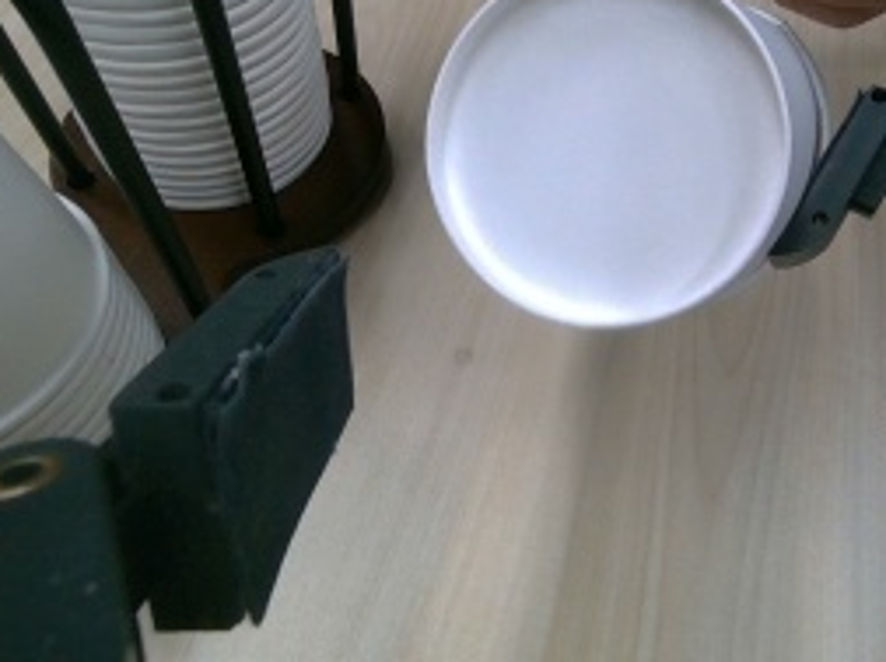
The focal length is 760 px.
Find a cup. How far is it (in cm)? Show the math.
Pixel: (625, 120)
Opposite edges: (446, 60), (778, 226)
Span in pixels = √((778 − 446)² + (226 − 60)²) = 371 px
Real span ≈ 5.5 cm
Distance = focal length × real span / span in pixels = 760 × 5.5 / 371 = 11.3 cm
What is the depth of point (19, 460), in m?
0.062
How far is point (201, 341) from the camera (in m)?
0.074
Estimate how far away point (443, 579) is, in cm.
19.2
